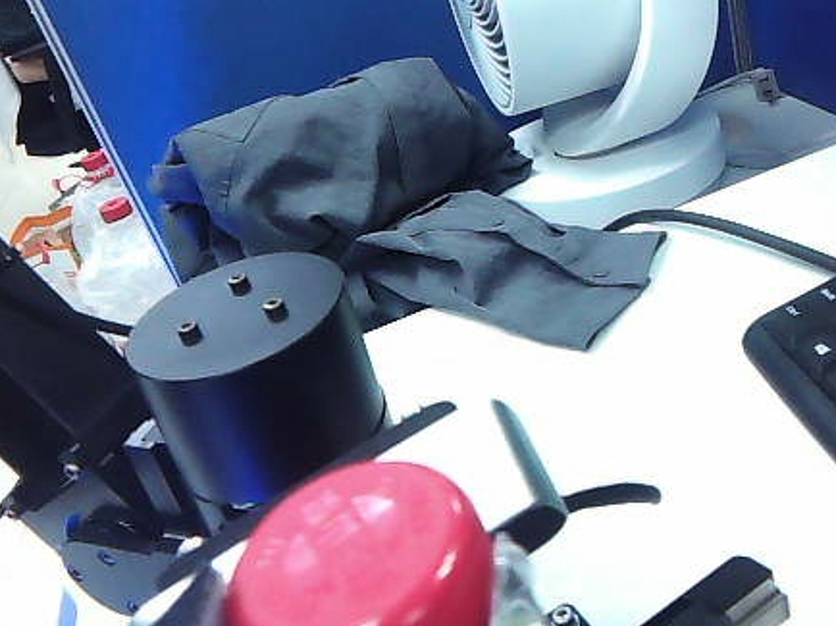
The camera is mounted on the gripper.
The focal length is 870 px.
distance camera to the cap at (368, 569) (centimeters) = 9
